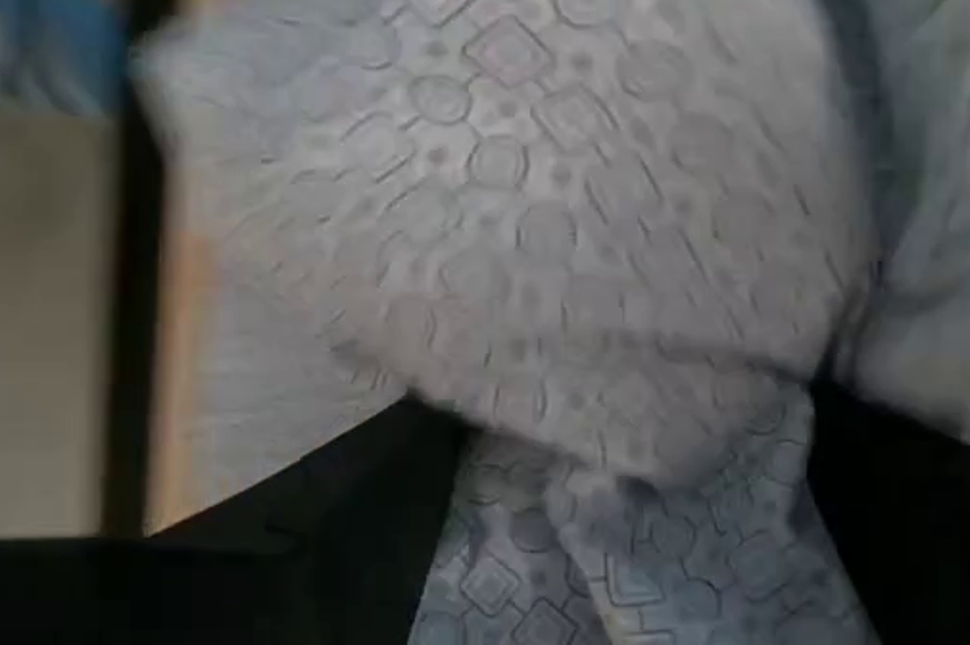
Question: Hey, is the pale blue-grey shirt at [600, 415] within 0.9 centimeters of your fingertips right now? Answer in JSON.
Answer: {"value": false}

